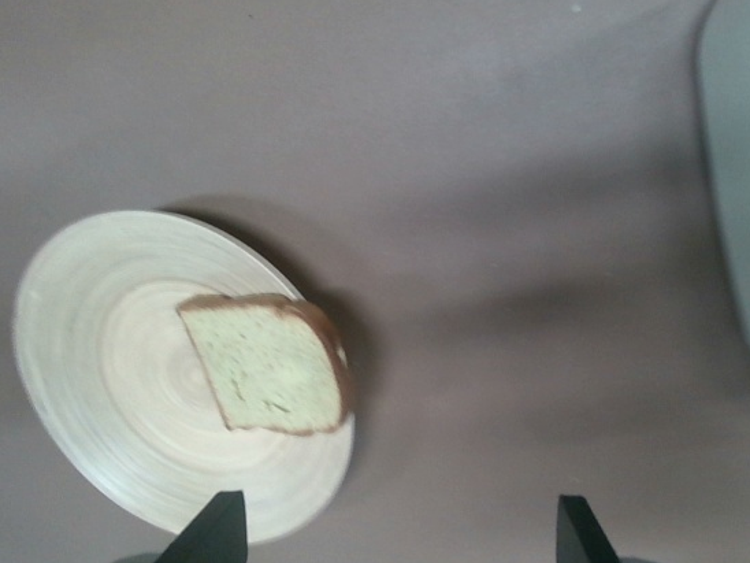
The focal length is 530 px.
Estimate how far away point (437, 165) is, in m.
0.37
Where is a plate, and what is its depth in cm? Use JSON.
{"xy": [95, 355], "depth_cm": 46.7}
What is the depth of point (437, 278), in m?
0.39
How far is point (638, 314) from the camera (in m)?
0.37
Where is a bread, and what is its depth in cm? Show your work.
Position in the image: (268, 366)
Edges: (240, 297), (298, 435)
Size in the image = sqrt((298 - 240)^2 + (435 - 297)^2) = 150 px
Real size: about 11.6 cm
Distance = focal length * real size / size in the image = 530 * 11.6 / 150 = 41.0 cm
